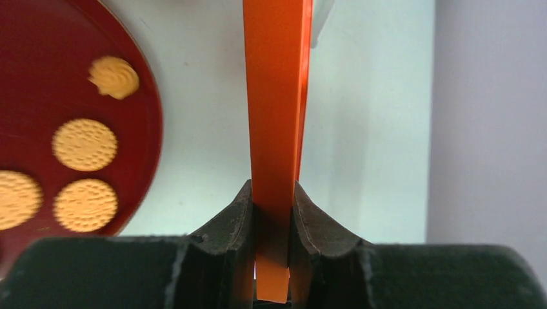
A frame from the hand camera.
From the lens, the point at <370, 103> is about 0.498 m away.
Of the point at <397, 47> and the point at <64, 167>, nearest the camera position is the point at <64, 167>.
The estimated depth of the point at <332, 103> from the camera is 0.447 m.
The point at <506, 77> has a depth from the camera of 0.549 m.
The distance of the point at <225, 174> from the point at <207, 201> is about 0.039 m.
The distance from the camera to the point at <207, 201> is 0.329 m.
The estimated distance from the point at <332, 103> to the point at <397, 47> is 0.230 m.
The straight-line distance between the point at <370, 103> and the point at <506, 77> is 0.302 m.
